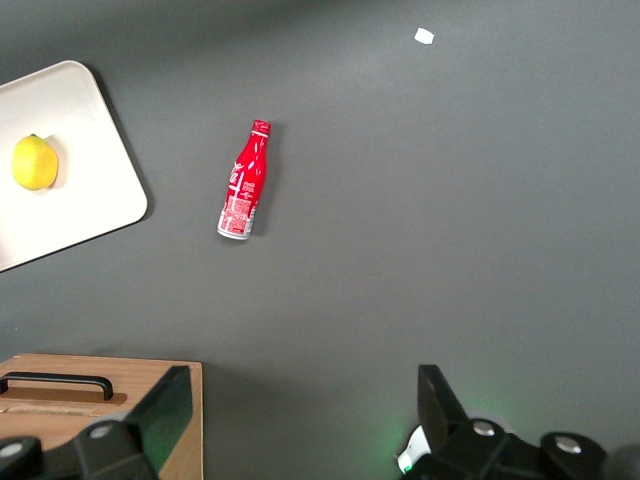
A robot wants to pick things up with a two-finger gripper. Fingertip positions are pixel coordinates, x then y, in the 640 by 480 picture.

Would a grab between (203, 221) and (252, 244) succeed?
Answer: No

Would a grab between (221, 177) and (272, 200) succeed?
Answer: Yes

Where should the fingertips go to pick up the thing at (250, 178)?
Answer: [[227, 173], [270, 186]]

